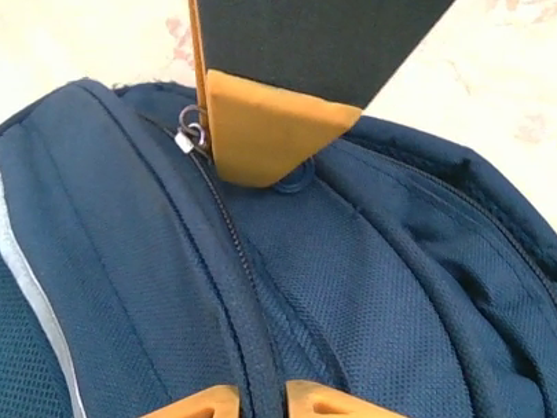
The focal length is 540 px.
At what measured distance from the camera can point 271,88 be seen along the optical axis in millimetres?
108

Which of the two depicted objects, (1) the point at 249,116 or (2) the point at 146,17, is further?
(2) the point at 146,17

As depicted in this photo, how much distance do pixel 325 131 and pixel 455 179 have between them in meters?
0.087

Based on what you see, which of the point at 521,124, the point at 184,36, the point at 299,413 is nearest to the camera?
the point at 299,413

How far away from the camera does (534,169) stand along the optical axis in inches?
10.91

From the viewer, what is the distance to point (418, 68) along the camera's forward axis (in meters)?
0.344

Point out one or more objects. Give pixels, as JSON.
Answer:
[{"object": "backpack", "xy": [372, 297]}]

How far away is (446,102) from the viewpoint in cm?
32.1

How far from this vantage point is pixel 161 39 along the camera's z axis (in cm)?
44.7

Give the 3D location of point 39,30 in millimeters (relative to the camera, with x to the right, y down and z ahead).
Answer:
(-234, -174, 517)

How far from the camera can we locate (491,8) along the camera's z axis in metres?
0.362

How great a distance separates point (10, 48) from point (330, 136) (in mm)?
497

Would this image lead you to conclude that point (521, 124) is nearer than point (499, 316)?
No

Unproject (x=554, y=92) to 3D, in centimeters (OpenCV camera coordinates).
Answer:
(15.3, -6.4, 30.4)

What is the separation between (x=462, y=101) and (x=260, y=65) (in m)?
0.241

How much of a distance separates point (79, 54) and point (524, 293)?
43.2cm

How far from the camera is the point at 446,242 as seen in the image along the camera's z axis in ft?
0.528

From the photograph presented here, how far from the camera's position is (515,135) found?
293 millimetres
